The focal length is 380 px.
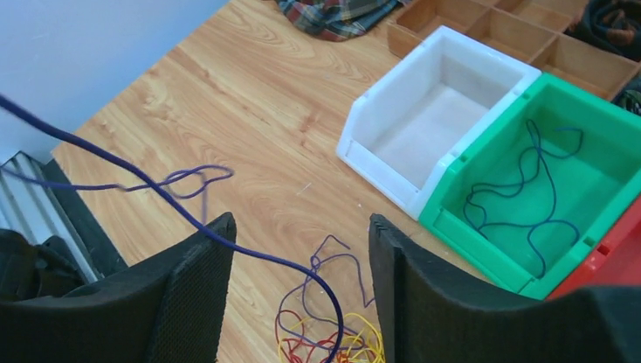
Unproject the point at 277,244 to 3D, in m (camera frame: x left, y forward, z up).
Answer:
(0.049, 0.426, -0.071)

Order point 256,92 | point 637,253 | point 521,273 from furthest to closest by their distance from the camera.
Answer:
1. point 256,92
2. point 637,253
3. point 521,273

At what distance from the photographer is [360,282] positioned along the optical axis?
0.384 meters

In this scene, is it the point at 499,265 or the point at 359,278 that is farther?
the point at 359,278

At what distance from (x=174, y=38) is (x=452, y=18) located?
48.3 centimetres

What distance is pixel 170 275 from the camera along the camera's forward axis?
0.085 m

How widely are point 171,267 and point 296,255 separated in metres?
0.330

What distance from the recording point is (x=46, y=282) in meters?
0.398

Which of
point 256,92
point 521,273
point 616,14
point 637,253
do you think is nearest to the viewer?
point 521,273

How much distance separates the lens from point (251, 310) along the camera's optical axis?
39.7 centimetres

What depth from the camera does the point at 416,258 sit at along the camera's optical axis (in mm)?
97

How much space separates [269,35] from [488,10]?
32.6 centimetres

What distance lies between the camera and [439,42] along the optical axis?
0.413 meters

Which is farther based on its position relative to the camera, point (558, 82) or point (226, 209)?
point (226, 209)

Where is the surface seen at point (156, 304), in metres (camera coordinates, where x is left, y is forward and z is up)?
(0.033, 0.075, -0.025)

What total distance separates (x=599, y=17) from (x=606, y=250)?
27.2cm

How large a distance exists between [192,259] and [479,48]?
38.8 cm

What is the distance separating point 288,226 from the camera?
17.03 inches

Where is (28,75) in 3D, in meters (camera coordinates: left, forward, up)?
(0.442, 0.556, 0.160)

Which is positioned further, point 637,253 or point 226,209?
point 226,209

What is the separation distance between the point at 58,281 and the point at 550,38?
0.615m

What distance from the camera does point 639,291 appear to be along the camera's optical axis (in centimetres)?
3.4

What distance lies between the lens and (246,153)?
49.7 centimetres
